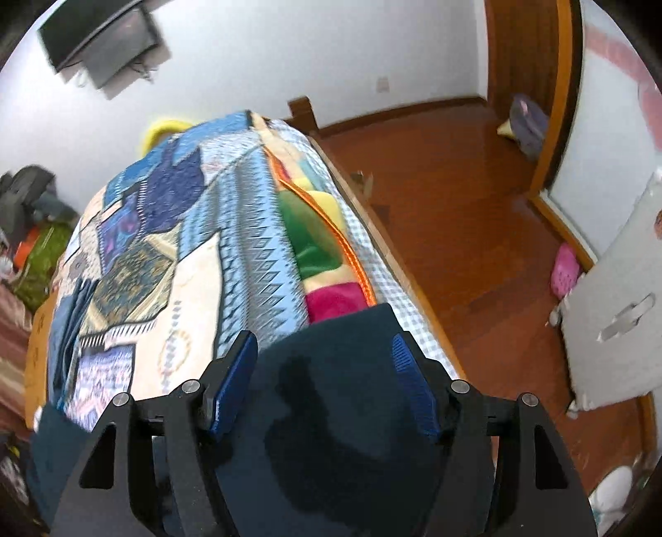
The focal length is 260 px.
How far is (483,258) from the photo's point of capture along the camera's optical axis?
80.1cm

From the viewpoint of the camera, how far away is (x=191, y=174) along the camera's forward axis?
44.2cm

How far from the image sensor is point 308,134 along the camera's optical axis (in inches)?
30.22

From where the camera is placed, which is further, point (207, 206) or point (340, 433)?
point (207, 206)

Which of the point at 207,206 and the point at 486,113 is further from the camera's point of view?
the point at 486,113

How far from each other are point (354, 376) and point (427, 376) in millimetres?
76

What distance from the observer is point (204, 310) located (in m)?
0.249

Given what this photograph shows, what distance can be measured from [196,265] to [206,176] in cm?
21.4

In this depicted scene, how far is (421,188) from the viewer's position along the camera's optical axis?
1.033 m

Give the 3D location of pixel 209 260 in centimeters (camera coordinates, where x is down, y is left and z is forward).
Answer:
(-1.7, 14.0, 29.5)

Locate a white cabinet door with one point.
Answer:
[612, 305]

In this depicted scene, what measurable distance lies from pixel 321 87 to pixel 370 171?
24.29 inches

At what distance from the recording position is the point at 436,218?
93.4cm

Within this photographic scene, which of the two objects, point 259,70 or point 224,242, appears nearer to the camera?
point 224,242

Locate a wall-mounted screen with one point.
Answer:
[77,26]

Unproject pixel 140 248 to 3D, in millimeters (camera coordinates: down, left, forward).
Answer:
(-46, 330, 373)

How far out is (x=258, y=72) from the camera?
3.275ft

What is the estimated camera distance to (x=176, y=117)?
3.351 ft

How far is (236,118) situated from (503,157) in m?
1.324
